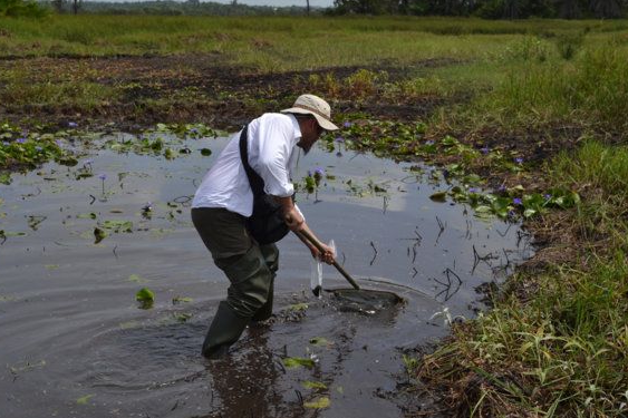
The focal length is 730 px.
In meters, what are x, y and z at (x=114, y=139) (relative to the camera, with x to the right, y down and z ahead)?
(-2.73, -0.95, 9.86)

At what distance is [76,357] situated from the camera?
4262 millimetres

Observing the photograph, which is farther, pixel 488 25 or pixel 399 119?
pixel 488 25

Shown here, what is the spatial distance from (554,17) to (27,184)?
214 feet

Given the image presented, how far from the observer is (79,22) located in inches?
1037

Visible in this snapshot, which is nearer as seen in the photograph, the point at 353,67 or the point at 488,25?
the point at 353,67

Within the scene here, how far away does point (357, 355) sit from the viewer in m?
4.42

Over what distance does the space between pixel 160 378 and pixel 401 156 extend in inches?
233

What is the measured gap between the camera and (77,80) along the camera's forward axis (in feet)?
45.1

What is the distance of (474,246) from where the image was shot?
6200 mm

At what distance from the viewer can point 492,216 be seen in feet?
22.9

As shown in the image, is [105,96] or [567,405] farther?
[105,96]

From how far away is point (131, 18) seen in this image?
28.8 m

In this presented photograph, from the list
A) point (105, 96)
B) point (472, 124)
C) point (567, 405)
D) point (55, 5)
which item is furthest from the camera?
point (55, 5)

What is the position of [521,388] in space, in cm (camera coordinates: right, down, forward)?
(101, 87, 356)

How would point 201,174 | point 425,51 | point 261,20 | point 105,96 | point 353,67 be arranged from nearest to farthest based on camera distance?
point 201,174, point 105,96, point 353,67, point 425,51, point 261,20

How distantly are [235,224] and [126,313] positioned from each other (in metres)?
1.28

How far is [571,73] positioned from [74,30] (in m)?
18.5

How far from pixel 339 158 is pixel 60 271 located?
15.4ft

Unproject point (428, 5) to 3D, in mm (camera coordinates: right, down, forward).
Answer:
(11347, -20174, 71515)

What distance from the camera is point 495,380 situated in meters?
3.48

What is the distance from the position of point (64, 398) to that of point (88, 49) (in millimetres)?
18627

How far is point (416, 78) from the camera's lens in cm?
1432
